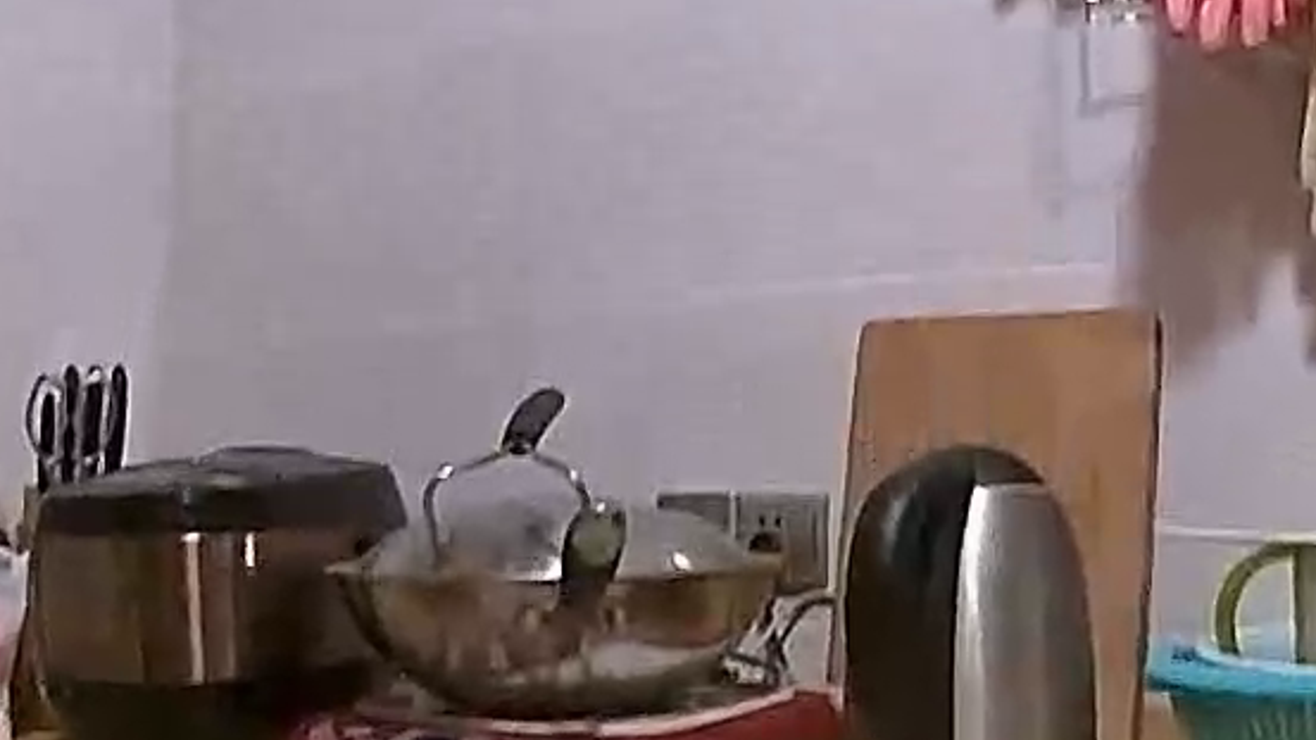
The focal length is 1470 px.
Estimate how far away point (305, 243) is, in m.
1.502
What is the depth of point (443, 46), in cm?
141.6
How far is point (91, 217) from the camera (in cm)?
152.5
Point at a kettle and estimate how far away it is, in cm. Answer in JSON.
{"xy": [962, 593], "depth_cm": 76.9}
